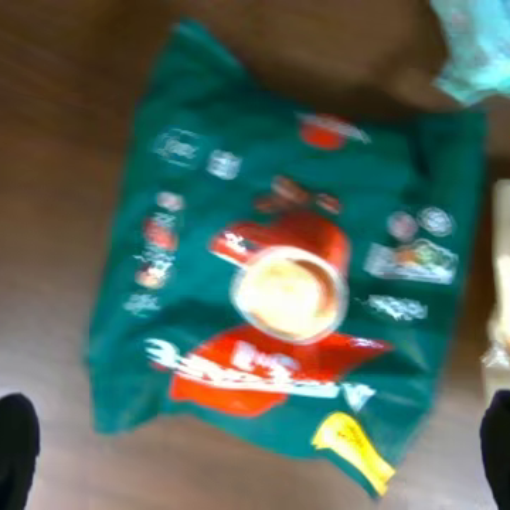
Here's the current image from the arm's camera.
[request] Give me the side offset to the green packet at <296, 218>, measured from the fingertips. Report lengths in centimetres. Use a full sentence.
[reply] Measured sideways from the fingers, the position of the green packet at <296, 218> is 1.3 centimetres right.
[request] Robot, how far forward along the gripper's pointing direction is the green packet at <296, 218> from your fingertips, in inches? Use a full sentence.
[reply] In the pointing direction, the distance still to close between the jaws and the green packet at <296, 218> is 6.0 inches.
